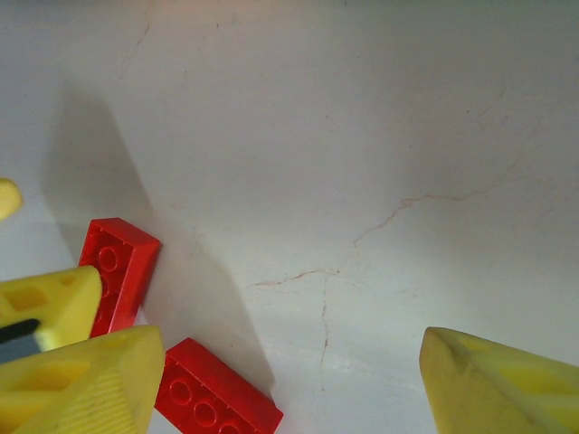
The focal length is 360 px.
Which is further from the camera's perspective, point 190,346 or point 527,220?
point 190,346

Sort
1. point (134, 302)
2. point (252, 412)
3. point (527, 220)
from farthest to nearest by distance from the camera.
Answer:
1. point (134, 302)
2. point (252, 412)
3. point (527, 220)

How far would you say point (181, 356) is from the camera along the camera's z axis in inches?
6.92

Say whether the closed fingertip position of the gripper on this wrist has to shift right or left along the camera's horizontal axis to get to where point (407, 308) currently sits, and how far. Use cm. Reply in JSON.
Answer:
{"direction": "right", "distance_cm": 5.1}

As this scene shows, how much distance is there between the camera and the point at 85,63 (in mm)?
207

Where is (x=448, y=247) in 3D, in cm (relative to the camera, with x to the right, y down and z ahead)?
(6.7, 1.3, 14.9)

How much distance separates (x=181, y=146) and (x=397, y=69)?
0.113 metres

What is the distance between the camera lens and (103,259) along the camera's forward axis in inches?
7.33

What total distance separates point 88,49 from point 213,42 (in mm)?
84

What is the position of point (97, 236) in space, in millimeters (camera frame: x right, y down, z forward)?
(-100, 10, 186)

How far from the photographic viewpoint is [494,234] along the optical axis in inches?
5.61

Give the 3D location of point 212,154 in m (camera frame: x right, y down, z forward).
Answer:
(-0.039, -0.032, 0.183)

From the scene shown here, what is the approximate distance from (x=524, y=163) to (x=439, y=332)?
3.54 inches

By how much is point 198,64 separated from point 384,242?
0.129 meters

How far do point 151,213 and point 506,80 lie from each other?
0.590 feet

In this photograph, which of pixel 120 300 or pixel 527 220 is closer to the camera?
pixel 527 220

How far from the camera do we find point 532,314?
0.140 meters

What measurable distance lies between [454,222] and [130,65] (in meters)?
0.186

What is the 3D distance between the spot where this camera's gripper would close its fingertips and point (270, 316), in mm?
86

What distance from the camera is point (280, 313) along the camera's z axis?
6.94 inches

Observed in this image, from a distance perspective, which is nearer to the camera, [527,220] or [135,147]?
[527,220]

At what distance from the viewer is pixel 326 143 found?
163 mm

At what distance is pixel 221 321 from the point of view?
0.188 m

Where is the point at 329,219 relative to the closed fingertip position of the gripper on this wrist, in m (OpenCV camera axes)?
(0.018, -0.033, 0.071)

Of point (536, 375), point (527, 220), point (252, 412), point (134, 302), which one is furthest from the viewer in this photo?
point (134, 302)

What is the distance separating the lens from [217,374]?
0.577 ft

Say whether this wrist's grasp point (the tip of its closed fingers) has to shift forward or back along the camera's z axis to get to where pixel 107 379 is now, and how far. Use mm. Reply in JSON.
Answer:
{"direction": "back", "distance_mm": 27}
